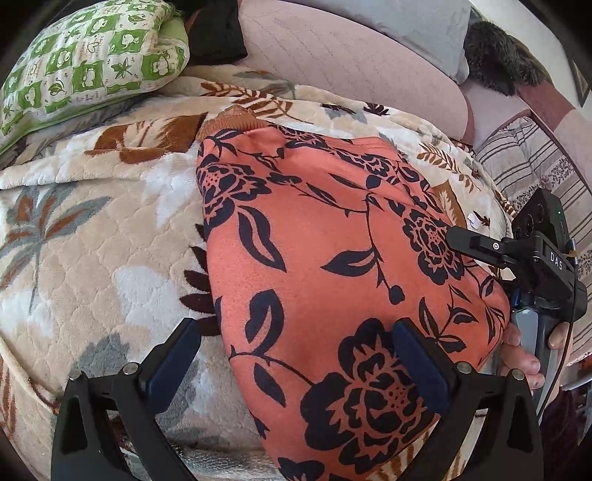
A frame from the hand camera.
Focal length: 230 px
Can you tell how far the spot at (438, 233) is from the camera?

161 millimetres

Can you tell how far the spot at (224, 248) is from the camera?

105 millimetres

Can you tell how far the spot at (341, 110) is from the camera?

334 millimetres

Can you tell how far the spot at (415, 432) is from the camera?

78 millimetres

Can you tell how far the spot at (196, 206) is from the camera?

166 millimetres

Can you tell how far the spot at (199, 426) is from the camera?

95 millimetres

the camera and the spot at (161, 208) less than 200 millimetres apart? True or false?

true

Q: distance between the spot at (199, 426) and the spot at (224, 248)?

104 millimetres

